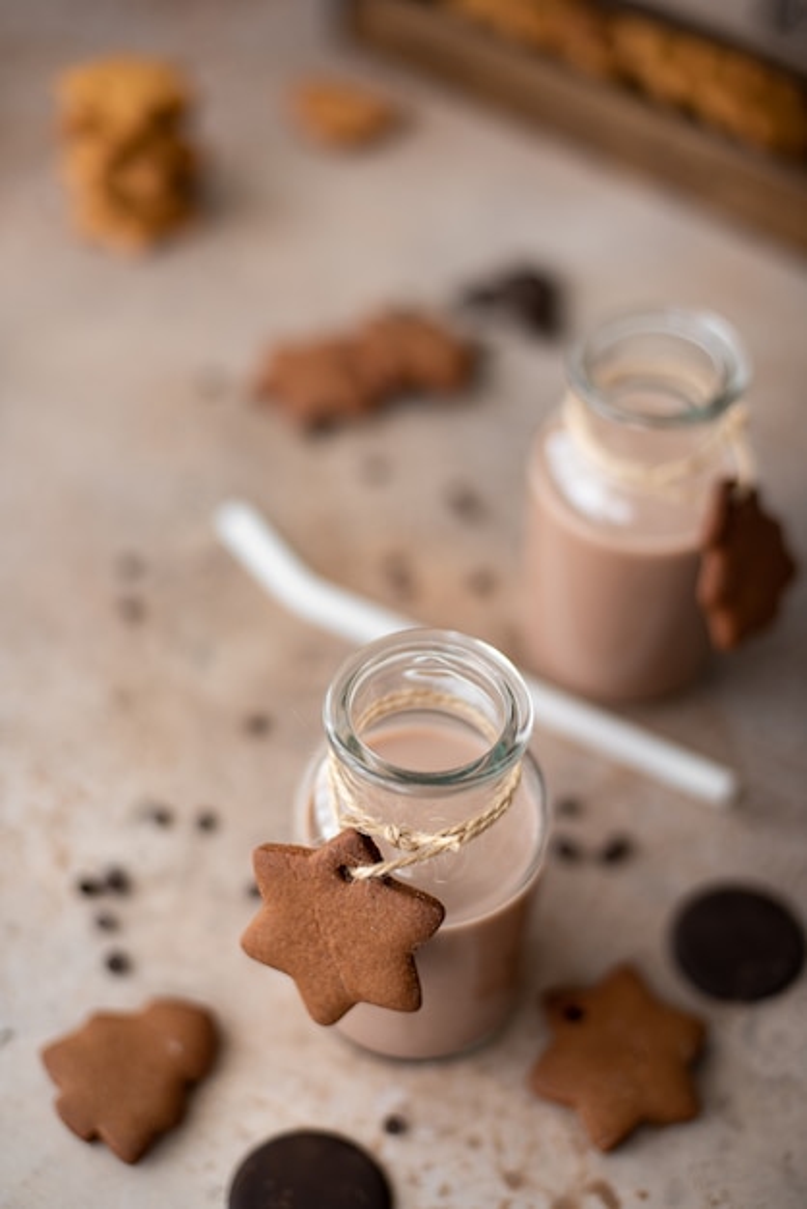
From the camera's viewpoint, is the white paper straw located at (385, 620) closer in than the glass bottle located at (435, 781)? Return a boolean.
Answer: false
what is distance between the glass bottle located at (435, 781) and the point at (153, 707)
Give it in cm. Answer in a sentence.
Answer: The direct distance between the glass bottle located at (435, 781) and the point at (153, 707) works out to 17.5 cm.
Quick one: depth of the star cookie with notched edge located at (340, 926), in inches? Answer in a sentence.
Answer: Relative to the camera, the star cookie with notched edge located at (340, 926) sits at a depth of 23.2 in.
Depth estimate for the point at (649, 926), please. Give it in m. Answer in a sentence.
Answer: The distance from the camera to the point at (649, 926) is 0.682 m.
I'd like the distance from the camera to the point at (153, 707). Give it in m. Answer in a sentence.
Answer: The camera is separated from the point at (153, 707) by 0.731 m.
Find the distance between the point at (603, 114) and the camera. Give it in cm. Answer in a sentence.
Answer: Along the camera's viewing axis, the point at (603, 114) is 91.4 cm out.
